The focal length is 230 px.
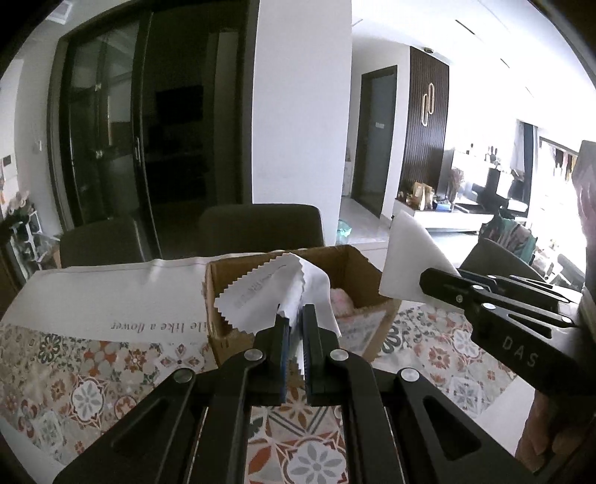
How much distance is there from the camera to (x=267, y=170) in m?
1.314

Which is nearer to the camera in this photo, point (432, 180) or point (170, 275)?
point (170, 275)

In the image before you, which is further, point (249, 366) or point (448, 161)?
point (448, 161)

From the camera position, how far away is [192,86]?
1.076 metres

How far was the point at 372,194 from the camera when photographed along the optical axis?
3176 millimetres

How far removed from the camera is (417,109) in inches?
76.64

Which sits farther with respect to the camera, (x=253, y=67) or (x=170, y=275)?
(x=253, y=67)

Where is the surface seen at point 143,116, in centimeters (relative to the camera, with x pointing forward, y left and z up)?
(103.6, 97.4, 87.8)

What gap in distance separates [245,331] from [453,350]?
17.08 inches

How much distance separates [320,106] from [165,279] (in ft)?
4.124

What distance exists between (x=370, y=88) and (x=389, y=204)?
1.886 metres

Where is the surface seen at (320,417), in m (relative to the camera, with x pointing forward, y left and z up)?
(0.260, -0.035, -0.230)

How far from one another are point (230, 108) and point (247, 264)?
1293 millimetres

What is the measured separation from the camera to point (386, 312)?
263mm

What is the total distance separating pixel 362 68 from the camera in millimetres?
2503

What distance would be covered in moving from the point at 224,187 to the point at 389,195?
2.074 metres

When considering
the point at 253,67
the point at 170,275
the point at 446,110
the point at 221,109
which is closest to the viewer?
the point at 170,275

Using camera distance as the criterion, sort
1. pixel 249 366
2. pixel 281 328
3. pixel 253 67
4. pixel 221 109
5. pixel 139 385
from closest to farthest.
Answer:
pixel 249 366
pixel 281 328
pixel 139 385
pixel 253 67
pixel 221 109

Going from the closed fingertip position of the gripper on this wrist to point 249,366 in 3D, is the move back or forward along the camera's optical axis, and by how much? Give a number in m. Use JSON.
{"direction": "back", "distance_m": 0.061}

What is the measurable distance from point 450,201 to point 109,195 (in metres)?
3.484

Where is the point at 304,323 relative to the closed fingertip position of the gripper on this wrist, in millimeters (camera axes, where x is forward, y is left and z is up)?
(-30, -4, 3)

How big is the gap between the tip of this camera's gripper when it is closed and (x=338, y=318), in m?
0.119

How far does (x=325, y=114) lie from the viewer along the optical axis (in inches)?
47.50

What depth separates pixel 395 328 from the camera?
16.14 inches

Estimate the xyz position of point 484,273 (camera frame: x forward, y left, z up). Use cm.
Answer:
(49.2, -54.4, -6.0)

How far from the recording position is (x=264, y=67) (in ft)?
3.204

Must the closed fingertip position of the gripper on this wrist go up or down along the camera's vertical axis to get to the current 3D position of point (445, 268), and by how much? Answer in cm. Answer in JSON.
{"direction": "up", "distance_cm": 2.4}
